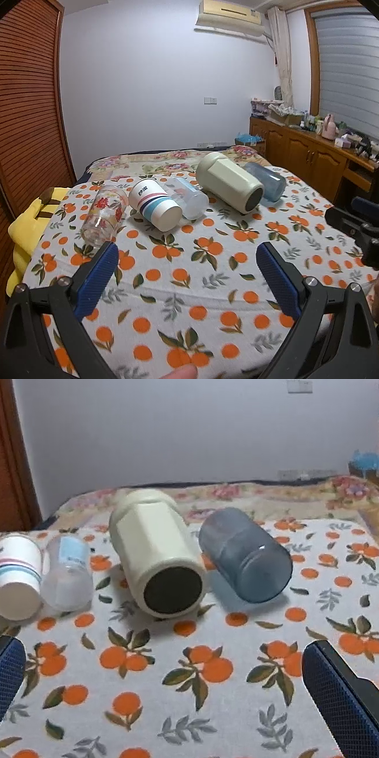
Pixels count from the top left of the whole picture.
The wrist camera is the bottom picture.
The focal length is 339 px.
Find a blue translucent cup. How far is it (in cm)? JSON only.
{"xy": [244, 553], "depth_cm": 30.5}
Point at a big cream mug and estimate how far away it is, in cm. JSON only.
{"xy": [156, 553], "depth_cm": 29.2}
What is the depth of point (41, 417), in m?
2.210
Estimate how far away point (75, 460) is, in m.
2.331
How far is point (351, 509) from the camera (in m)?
1.097
